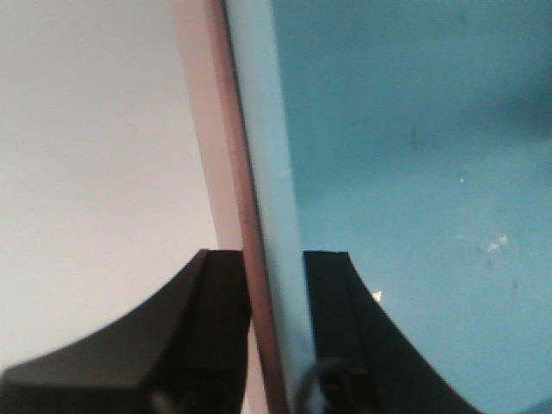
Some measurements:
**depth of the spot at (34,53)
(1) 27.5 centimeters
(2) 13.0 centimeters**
1

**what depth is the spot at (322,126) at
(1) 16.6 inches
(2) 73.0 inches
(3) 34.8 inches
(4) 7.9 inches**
4

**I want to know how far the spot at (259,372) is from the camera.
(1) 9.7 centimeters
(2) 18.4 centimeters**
1

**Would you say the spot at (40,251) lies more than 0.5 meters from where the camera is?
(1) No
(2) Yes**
1

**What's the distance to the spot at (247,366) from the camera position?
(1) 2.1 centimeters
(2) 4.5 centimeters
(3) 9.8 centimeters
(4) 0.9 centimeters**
3

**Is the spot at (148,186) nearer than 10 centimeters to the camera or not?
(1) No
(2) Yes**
1

